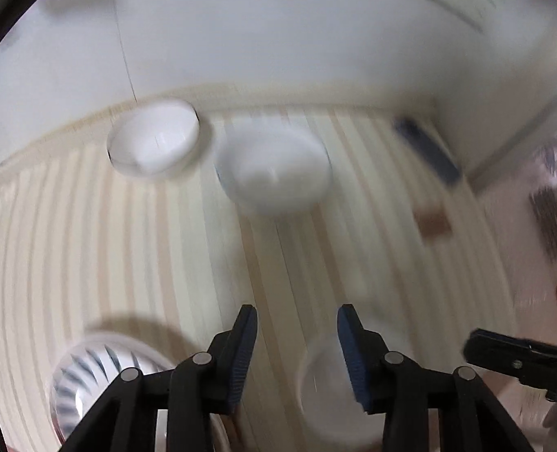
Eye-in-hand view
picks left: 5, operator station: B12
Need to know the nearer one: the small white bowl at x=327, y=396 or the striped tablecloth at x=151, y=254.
The small white bowl
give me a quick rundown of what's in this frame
A black gripper is over a striped surface with several pale, rounded dishes on it, including a patterned one at the lower left.
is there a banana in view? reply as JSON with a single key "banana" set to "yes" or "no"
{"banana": "no"}
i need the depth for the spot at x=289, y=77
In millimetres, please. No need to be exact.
329 mm
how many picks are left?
There are 5 picks left.
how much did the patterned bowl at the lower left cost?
The photo can't tell us what that bowl cost.
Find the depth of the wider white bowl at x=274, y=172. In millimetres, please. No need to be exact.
312 mm
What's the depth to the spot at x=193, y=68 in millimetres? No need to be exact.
274 mm
